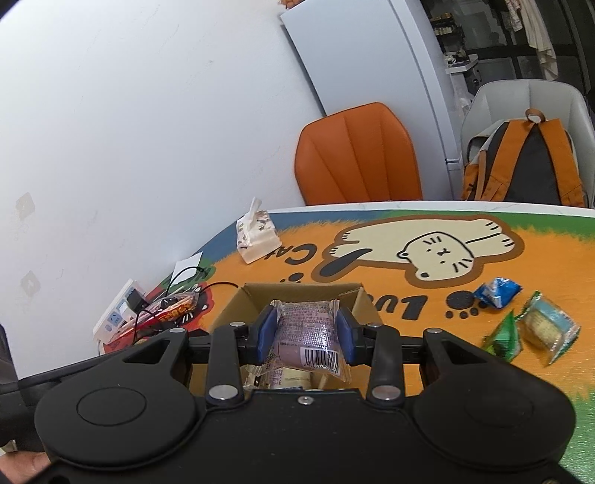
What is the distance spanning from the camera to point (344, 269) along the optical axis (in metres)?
0.442

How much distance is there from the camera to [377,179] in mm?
1039

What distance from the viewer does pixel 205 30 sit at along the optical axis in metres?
0.725

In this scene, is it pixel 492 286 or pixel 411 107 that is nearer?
pixel 492 286

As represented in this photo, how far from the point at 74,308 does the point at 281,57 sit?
1179 mm

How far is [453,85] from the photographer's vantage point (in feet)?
3.468

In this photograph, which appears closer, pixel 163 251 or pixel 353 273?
pixel 353 273

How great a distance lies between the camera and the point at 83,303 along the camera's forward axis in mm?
563

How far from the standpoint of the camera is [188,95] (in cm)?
73.9

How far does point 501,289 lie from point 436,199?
942 mm

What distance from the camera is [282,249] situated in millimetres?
583

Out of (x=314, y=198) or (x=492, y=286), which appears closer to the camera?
(x=492, y=286)

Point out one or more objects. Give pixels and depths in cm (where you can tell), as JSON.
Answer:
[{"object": "clear-wrapped biscuit pack", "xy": [549, 328]}, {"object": "blue packet", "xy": [497, 292], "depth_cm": 24.7}, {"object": "green packet", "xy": [506, 337], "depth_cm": 18.8}]

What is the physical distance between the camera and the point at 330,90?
1.044 metres

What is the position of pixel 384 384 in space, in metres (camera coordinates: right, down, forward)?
(0.019, 0.034, 0.060)

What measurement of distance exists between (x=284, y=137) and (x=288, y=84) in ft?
0.808

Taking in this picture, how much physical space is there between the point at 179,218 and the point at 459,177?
40.80 inches

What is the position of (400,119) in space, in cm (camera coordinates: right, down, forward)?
(37.1, -49.3, 96.4)
